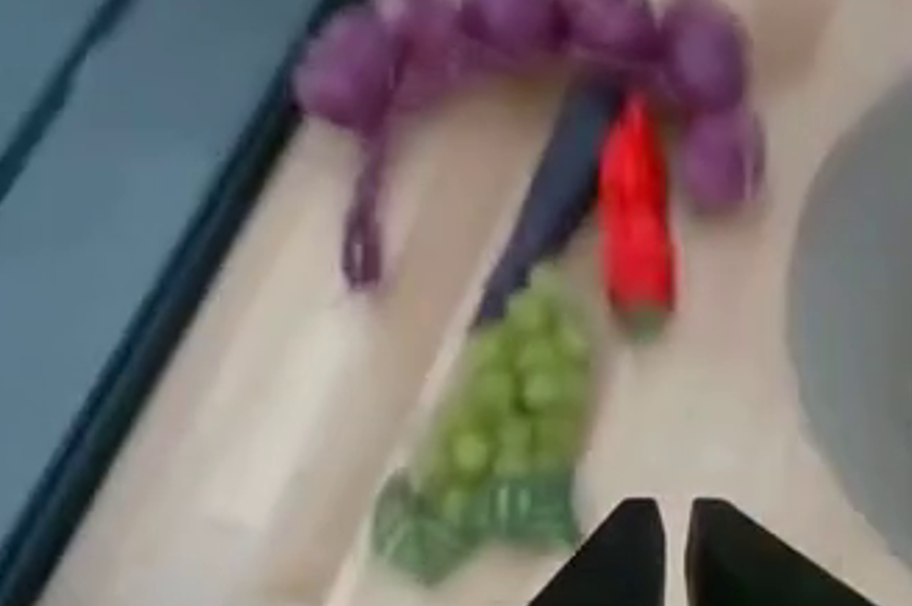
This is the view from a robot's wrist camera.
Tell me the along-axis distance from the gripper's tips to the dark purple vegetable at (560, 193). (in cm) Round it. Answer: 41
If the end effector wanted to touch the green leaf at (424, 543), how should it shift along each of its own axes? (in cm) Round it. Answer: left 8; down 14; forward 26
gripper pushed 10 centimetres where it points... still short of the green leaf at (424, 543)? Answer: Yes.
